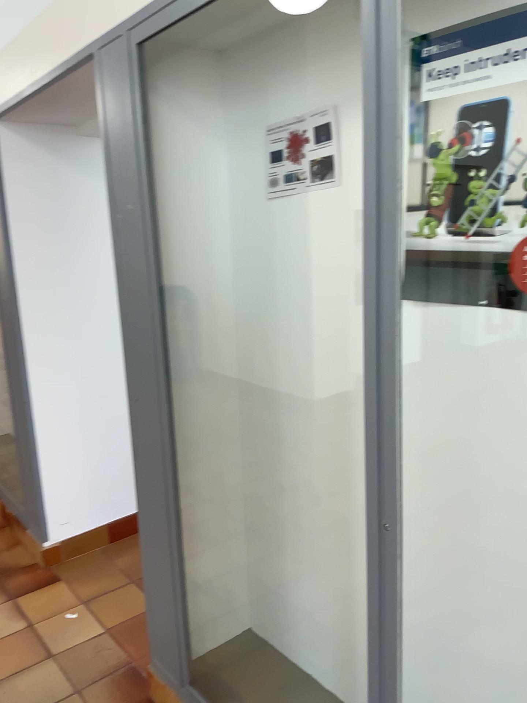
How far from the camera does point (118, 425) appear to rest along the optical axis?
3.19 metres

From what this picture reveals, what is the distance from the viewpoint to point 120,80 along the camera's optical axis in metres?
1.56

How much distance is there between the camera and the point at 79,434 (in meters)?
3.06

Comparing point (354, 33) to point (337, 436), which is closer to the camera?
point (354, 33)

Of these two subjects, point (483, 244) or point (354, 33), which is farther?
point (354, 33)

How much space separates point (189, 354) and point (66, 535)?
1647 millimetres

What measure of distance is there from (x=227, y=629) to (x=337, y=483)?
91 cm

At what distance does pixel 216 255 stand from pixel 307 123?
1.87ft

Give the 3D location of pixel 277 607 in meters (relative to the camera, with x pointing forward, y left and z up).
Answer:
(2.08, -0.05, -0.94)

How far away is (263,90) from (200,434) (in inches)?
44.4

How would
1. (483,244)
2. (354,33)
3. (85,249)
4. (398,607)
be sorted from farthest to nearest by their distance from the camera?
(85,249)
(398,607)
(354,33)
(483,244)

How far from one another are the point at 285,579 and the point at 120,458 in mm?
1476

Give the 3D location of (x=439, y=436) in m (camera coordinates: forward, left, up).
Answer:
(1.44, -0.44, -0.23)

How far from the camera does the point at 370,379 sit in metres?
1.06

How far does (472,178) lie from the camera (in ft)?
4.10

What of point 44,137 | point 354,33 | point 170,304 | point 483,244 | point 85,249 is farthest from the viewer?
point 85,249

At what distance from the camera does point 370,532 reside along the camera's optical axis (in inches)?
43.1

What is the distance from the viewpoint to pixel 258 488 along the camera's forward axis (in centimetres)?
205

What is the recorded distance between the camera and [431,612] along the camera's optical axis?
1.52 meters

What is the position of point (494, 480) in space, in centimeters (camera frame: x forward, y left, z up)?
(131, -52, -31)

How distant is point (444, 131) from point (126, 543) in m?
2.66

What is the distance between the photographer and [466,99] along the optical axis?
4.04 feet

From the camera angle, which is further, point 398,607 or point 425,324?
point 398,607
